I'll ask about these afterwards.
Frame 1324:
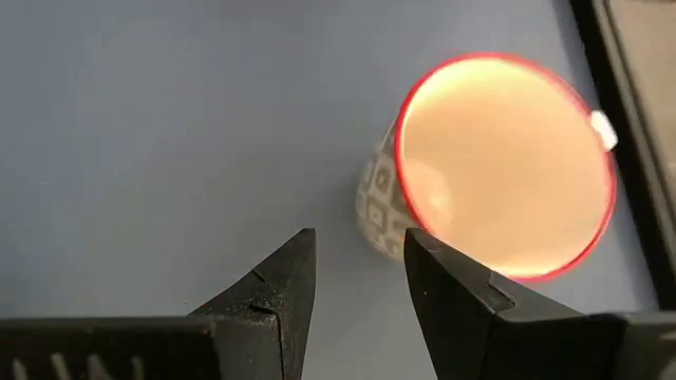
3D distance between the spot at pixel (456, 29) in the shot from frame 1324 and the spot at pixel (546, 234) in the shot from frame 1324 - 20.1 centimetres
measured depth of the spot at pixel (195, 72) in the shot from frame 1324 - 22.2 centimetres
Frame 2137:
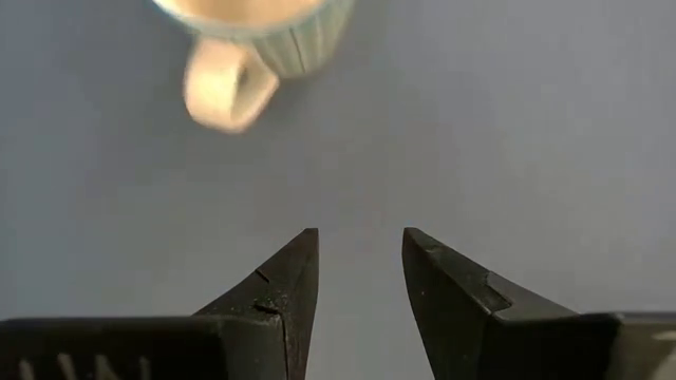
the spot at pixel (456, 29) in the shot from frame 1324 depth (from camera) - 26.6 centimetres
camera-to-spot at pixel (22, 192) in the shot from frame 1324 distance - 18.8 centimetres
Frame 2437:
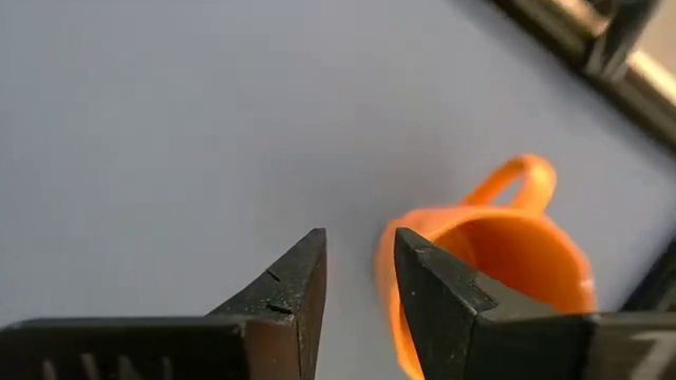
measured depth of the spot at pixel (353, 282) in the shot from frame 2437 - 24.4 centimetres
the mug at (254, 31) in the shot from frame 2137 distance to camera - 11.5 centimetres
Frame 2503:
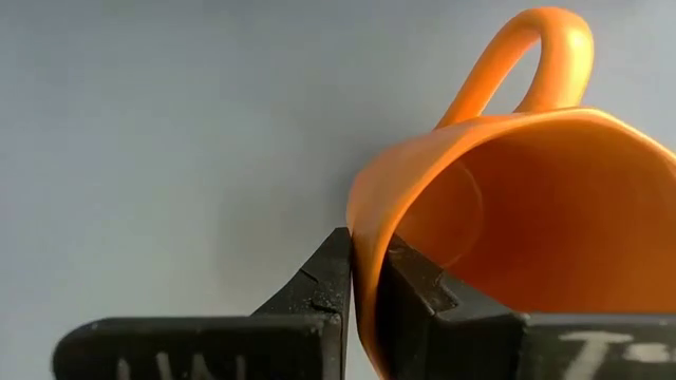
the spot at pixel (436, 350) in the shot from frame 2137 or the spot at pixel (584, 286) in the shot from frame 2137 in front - the spot at pixel (436, 350) in the shot from frame 2137
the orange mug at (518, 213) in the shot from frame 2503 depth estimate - 12.4 centimetres
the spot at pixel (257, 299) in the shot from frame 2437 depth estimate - 6.2 centimetres
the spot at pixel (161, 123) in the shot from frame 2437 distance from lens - 23.3 centimetres
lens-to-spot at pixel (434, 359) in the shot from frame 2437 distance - 7.8 centimetres
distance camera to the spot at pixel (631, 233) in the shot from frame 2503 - 8.7 centimetres
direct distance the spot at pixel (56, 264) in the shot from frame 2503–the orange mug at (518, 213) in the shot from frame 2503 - 22.3 centimetres
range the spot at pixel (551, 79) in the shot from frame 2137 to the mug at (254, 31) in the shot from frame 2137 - 19.6 centimetres
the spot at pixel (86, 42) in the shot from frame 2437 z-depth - 22.9 centimetres
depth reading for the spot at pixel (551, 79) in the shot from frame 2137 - 21.8 centimetres
